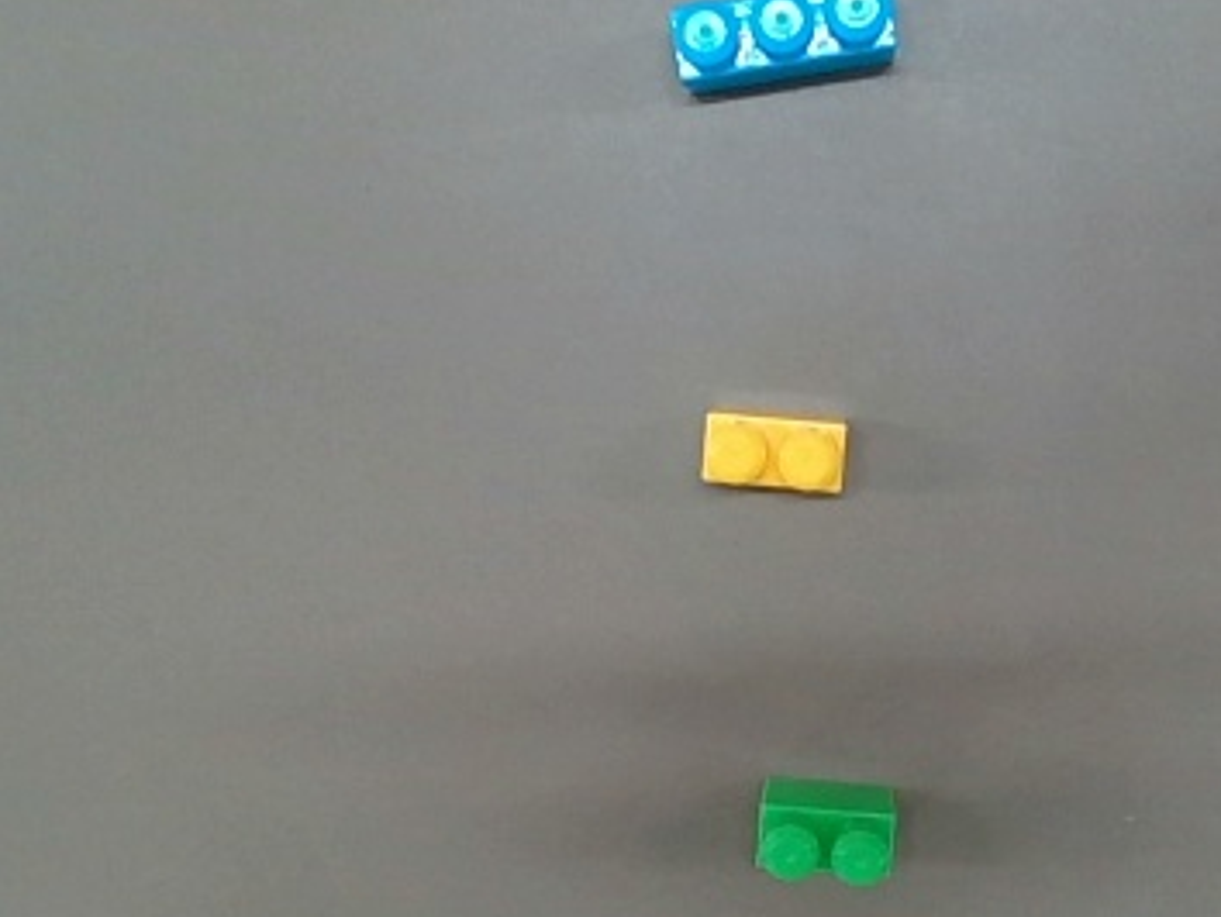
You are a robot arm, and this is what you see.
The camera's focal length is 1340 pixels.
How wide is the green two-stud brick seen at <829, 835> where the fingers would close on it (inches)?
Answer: Approximately 1.7 inches
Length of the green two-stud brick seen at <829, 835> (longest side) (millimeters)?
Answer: Approximately 64 millimeters
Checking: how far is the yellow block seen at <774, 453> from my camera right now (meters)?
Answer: Approximately 0.594 meters
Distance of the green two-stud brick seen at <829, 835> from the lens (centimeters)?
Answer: Approximately 61.8 centimeters
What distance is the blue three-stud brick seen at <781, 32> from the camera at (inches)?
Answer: Approximately 22.3 inches
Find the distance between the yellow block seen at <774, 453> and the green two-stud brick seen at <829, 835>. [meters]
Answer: Approximately 0.180 meters
